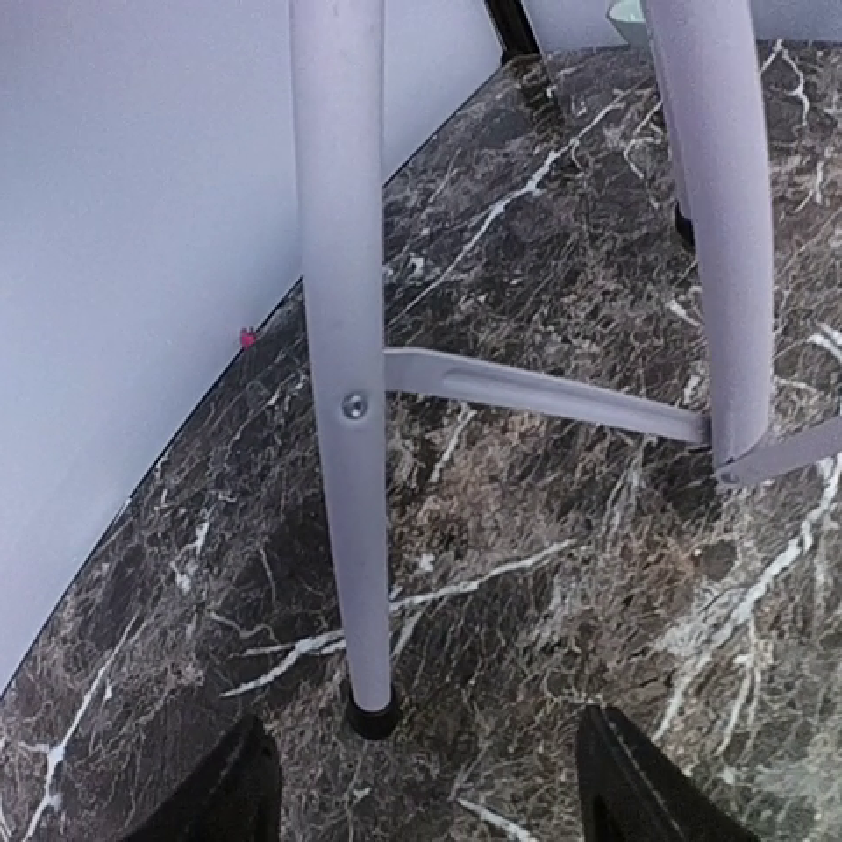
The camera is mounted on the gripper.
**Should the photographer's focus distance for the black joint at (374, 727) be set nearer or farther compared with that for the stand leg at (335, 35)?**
Farther

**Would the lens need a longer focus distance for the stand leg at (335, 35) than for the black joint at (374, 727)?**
No

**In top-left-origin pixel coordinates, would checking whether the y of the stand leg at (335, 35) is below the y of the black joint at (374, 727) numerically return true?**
Yes

